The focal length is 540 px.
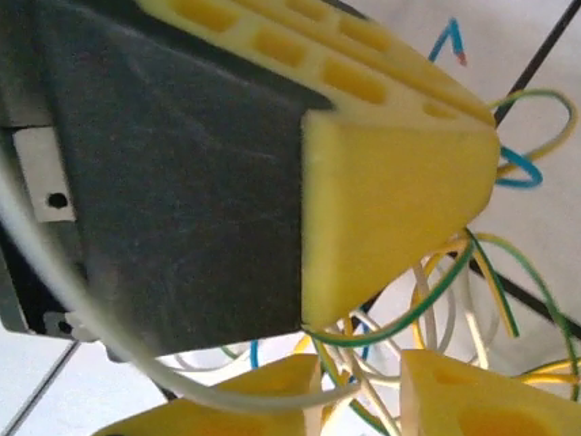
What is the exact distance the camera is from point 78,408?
22.7cm

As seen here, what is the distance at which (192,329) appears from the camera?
8.2cm

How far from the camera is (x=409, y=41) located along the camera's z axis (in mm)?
202

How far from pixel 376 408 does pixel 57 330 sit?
91mm

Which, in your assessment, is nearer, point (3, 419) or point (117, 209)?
point (117, 209)

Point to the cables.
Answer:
(382, 336)

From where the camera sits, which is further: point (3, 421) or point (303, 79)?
point (3, 421)

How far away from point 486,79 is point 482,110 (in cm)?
10.4

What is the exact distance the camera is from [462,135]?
7.5 centimetres

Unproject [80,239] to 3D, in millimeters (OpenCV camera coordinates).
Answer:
(-29, 3, 77)

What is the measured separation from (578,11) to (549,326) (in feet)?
0.351

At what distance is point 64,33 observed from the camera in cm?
6.1

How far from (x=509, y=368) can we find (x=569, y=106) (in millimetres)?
83

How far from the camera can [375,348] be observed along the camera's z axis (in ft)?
0.551

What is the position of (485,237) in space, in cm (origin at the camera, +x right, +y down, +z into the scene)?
(6.0, 0.6, 16.0)

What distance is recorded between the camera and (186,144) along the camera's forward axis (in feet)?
0.216

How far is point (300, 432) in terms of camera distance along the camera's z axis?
2.68 inches

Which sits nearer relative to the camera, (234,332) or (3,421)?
(234,332)
